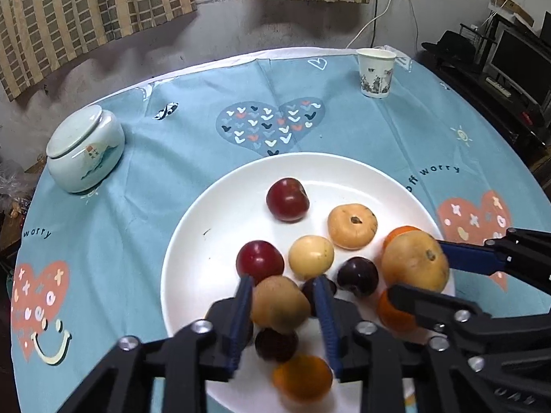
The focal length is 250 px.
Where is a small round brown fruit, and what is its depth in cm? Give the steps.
Location: (279, 305)
Edges: (260, 288), (298, 327)
Apparent span = √((298 - 260)² + (327 - 288)²) = 54 px
Physical span ≈ 3.7 cm
Depth = focal length · physical span / apparent span = 250 · 3.7 / 54 = 17.1 cm
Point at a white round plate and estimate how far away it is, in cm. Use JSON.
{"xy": [210, 220], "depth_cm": 23.1}
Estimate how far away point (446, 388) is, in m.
0.043
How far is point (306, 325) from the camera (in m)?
0.192
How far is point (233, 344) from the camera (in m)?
0.073
